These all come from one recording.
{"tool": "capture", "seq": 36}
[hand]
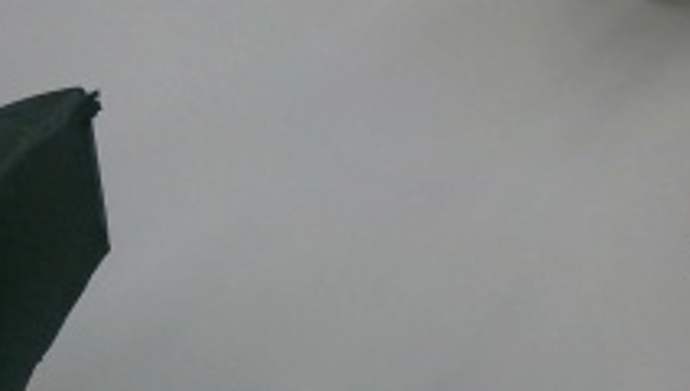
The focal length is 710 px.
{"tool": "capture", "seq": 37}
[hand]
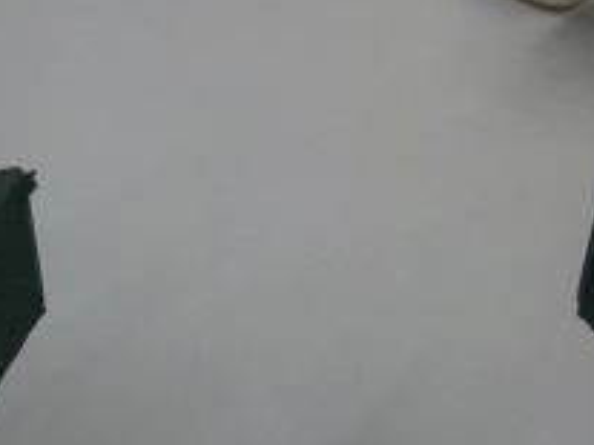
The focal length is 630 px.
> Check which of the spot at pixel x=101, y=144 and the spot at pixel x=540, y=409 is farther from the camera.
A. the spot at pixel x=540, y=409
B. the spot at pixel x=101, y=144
B
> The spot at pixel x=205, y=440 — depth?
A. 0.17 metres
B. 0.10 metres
A
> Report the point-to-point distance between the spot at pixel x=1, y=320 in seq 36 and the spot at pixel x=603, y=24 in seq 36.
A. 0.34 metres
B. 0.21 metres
A
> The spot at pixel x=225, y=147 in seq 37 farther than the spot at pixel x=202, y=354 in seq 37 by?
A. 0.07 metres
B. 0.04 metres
A
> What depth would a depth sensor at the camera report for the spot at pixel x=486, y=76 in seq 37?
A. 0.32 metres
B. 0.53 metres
A
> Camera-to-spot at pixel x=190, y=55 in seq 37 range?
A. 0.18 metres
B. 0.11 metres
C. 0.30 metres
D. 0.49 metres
C
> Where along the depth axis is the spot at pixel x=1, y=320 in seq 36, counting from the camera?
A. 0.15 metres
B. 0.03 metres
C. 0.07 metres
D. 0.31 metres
C
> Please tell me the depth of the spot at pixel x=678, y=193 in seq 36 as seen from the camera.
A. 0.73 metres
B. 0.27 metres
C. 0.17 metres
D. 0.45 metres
B
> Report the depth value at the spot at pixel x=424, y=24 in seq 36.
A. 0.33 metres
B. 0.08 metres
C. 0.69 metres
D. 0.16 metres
A
